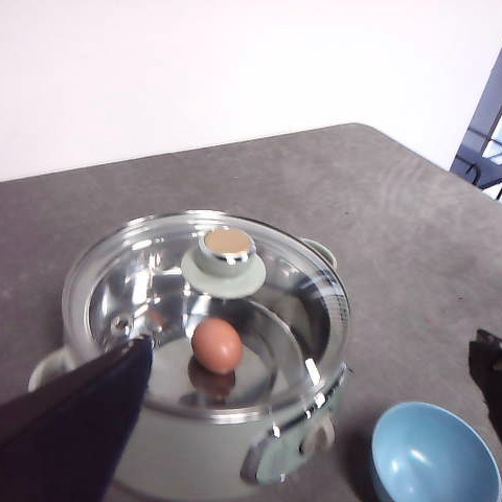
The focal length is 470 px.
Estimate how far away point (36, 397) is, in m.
0.094
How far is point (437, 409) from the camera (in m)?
0.462
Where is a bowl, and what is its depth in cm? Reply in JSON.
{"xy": [429, 455], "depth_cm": 46.3}
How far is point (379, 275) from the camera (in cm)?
70.6
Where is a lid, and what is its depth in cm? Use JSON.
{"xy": [169, 272], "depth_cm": 48.1}
